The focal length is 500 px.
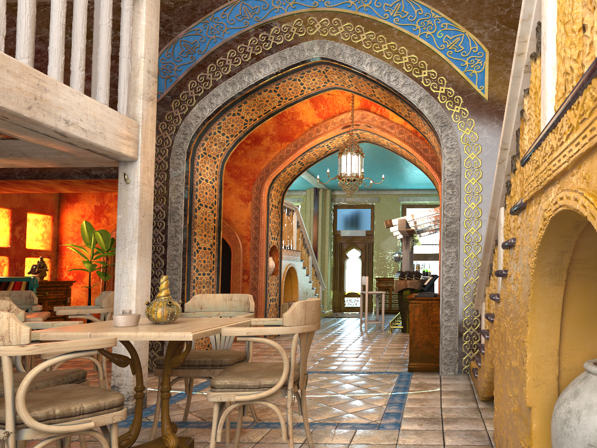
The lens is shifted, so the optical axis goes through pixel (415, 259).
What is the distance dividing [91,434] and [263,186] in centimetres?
799

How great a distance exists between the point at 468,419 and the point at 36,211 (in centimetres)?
987

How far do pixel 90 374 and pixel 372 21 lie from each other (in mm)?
6189

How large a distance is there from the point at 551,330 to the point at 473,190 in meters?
4.59

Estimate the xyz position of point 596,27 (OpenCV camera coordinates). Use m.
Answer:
(0.61, -0.82, 1.75)

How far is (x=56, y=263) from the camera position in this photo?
406 inches

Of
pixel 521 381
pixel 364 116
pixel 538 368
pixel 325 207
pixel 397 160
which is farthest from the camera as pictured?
pixel 325 207

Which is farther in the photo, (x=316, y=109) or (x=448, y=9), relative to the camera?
(x=316, y=109)

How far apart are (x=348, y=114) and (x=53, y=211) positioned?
639 cm

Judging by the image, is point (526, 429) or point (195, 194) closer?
point (526, 429)

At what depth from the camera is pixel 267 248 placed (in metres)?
10.4

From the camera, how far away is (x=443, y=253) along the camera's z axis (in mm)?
6757

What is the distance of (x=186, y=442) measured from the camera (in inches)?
143

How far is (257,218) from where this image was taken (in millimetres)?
10195

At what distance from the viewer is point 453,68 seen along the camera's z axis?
22.8 ft

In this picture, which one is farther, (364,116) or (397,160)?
(397,160)

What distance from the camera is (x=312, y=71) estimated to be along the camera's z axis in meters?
7.29

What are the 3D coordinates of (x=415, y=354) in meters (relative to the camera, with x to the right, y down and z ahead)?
(-0.02, 1.32, 6.91)

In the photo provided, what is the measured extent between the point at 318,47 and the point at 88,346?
5.51 m

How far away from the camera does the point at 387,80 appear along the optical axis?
686cm

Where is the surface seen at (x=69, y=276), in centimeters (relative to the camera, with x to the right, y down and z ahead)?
(-725, 34, 1032)

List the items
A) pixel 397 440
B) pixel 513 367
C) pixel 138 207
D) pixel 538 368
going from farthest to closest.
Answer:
pixel 138 207
pixel 397 440
pixel 513 367
pixel 538 368

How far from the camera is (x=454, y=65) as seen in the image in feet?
22.7
